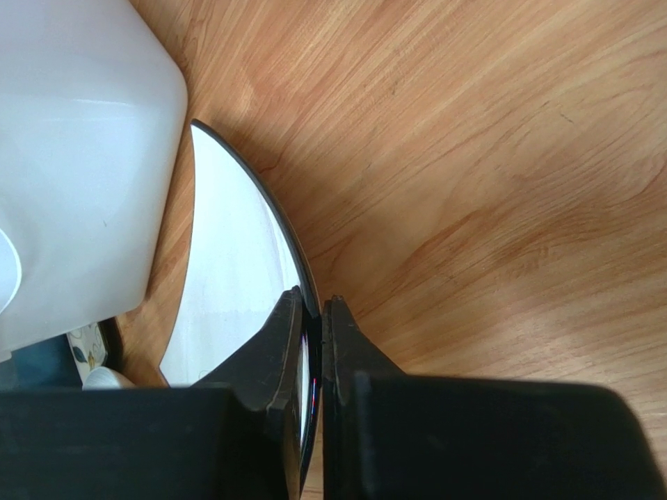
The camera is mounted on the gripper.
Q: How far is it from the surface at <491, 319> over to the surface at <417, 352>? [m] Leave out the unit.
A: 0.041
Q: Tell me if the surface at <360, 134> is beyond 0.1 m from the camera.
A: Yes.
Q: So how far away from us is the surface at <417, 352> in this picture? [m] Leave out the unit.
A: 0.198
